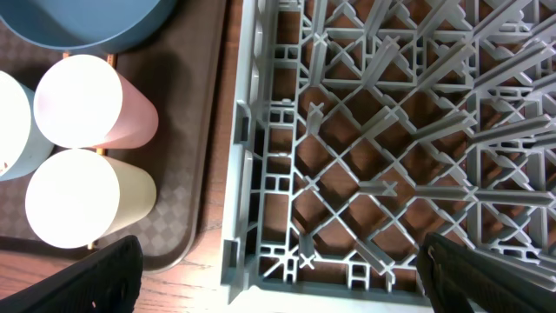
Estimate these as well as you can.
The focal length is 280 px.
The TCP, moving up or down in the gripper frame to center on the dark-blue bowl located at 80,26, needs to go 7 cm up.
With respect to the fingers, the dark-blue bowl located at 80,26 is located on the left.
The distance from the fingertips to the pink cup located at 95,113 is 20 cm.
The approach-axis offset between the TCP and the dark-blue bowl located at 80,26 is 28 cm.
